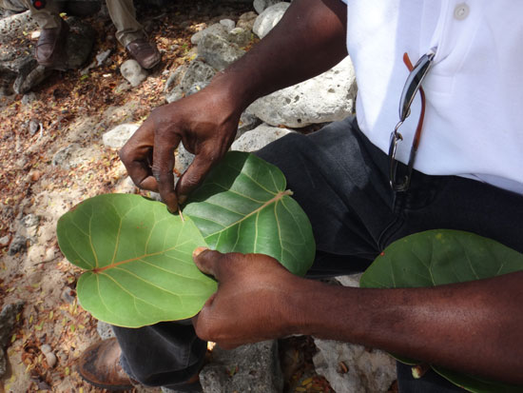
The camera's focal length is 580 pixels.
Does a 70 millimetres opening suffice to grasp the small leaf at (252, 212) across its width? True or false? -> False.
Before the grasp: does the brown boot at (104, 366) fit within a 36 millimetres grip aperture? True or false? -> False.
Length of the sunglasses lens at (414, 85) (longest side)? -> 63 millimetres.
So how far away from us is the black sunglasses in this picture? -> 534 millimetres.
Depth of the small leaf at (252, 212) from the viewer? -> 656 millimetres.
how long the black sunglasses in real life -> 133 millimetres.
